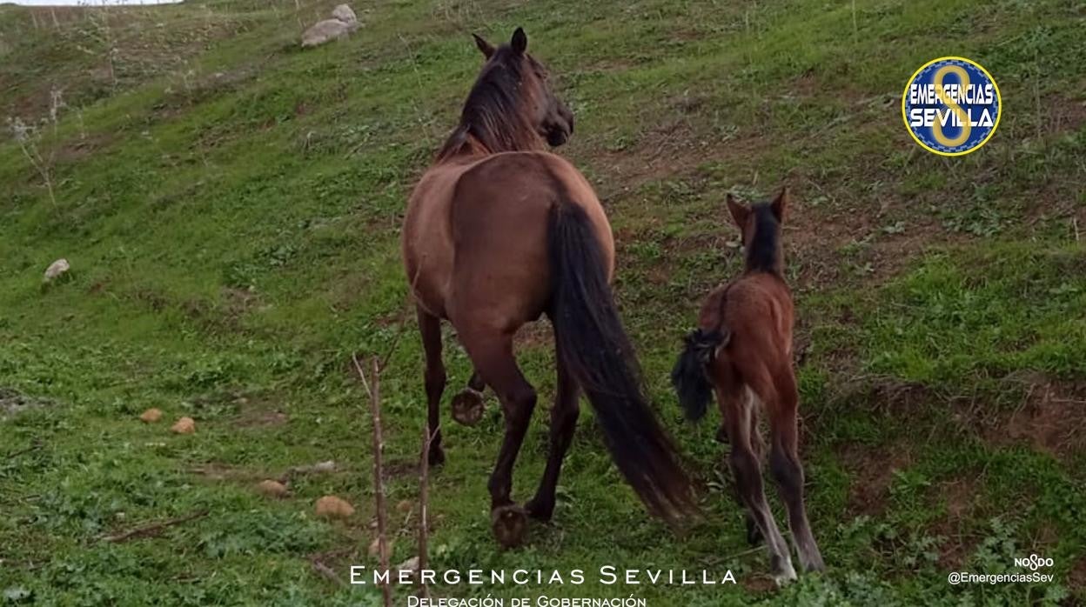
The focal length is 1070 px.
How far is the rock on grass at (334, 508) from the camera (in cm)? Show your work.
Opposite edges: (314, 508), (354, 508)
Actual span ≈ 20.8 cm
Apparent span = 354 − 314 = 40 px
Distance from the camera = focal length × actual span ÷ apparent span = 1070 × 20.8 ÷ 40 = 556.4 cm
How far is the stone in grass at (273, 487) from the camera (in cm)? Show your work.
Opposite edges: (257, 484), (289, 492)
Actual span ≈ 18.5 cm
Apparent span = √((289 − 257)² + (492 − 484)²) = 33 px
Distance from the camera = focal length × actual span ÷ apparent span = 1070 × 18.5 ÷ 33 = 599.8 cm
